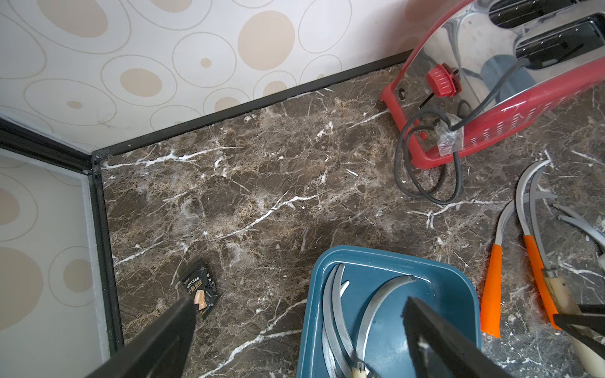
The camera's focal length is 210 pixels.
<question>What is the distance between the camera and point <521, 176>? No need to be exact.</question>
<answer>The z-distance from the camera to point <521, 176> is 42 cm.</answer>
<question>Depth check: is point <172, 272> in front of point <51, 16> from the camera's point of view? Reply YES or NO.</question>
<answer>NO</answer>
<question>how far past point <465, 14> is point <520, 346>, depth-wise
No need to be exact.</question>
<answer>The front-to-back separation from point <465, 14> back to point <520, 346> is 8 cm.</answer>
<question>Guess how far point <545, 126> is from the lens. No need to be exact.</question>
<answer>From the lens, point <545, 126> is about 45 cm away.</answer>
